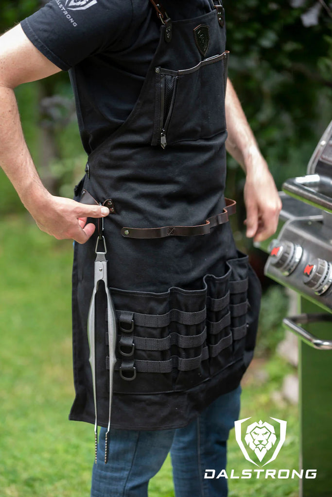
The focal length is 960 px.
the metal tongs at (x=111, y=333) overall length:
0.42 meters
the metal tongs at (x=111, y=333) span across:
0.05 meters
